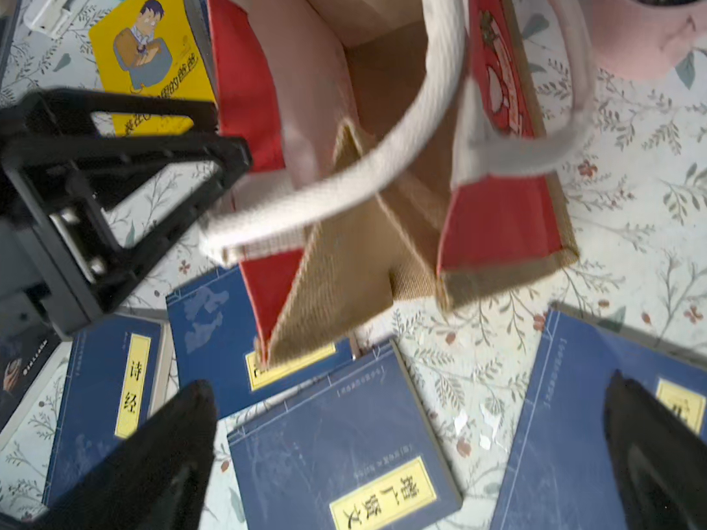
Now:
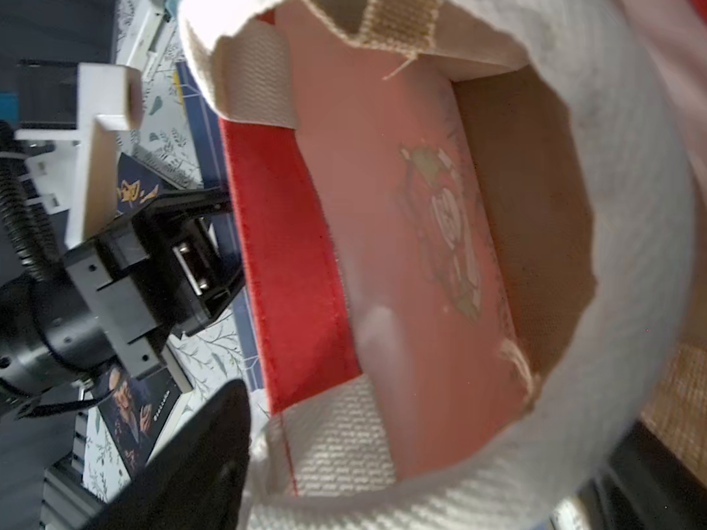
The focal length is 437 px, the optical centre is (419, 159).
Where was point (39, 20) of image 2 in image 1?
out of view
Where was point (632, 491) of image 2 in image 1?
on the gripper
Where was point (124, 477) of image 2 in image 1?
out of view
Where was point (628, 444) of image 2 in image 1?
on the gripper
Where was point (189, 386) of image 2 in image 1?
[71, 334]
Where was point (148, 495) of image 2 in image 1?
on the gripper
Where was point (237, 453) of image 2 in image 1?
on the gripper
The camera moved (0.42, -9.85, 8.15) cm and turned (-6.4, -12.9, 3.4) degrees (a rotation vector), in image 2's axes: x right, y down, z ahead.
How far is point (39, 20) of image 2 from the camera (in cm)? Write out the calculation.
Match in image 1: out of view, so can't triangulate
Estimated depth ~ 62.3 cm
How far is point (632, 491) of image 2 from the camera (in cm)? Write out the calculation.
Match in image 1: it moves with the camera, so can't triangulate
Estimated depth ~ 7.0 cm
